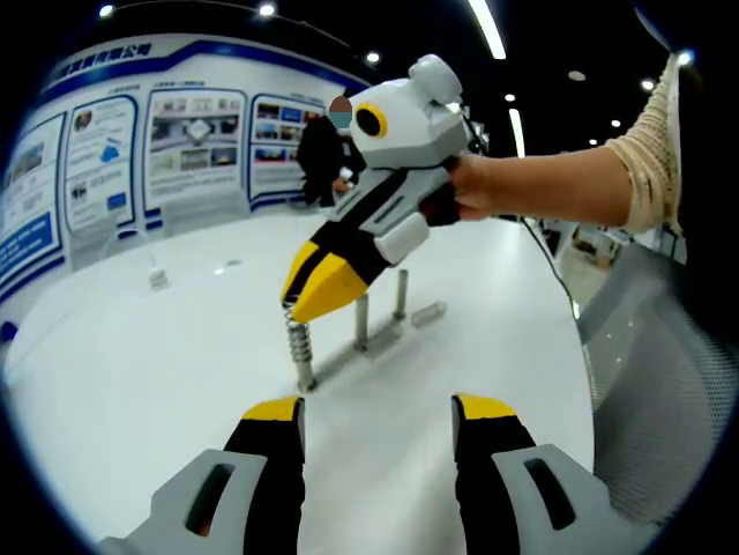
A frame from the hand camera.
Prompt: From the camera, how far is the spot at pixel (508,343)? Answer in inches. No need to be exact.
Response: 10 in from the camera.

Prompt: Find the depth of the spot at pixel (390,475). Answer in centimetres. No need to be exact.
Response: 12 cm from the camera.

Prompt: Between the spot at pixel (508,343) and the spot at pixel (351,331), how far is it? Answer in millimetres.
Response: About 178 mm apart.

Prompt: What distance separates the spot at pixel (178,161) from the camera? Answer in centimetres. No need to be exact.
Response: Estimated at 130 cm.

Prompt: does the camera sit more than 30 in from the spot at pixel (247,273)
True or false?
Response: False

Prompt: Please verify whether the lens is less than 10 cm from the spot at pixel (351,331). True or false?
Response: False

